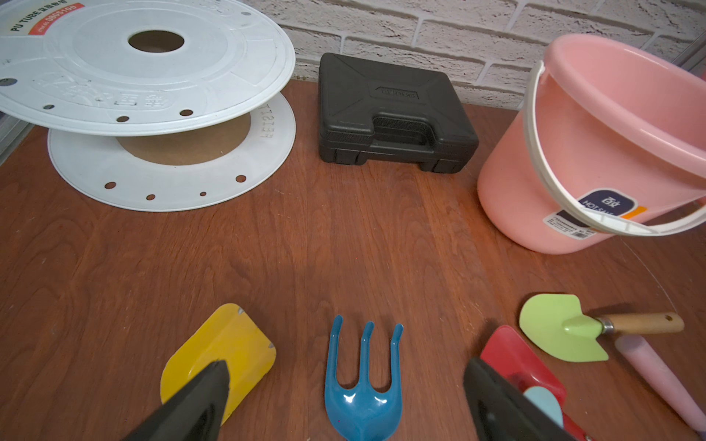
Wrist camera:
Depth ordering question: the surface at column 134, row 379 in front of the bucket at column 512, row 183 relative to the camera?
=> Yes.
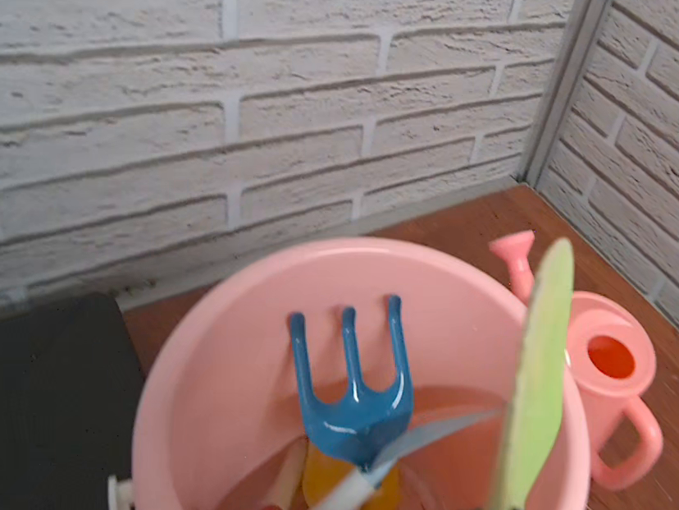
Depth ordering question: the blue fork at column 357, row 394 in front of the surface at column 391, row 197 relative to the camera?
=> Yes.
